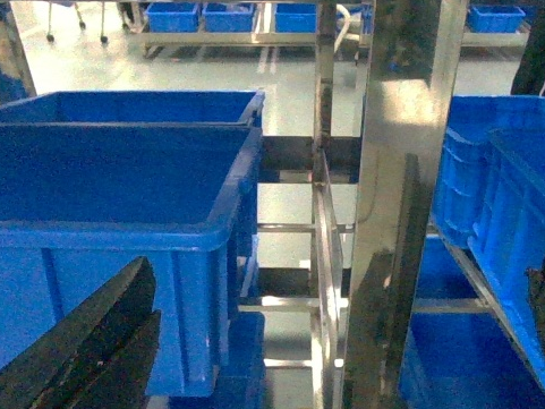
How far must I push the gripper forward so the fingertips line up with the crate seen at x=45, y=250?
Answer:
19.1 cm.
Lateral shift needed to align the end effector with the crate seen at x=45, y=250?
Answer:
Left: 20.4 cm.
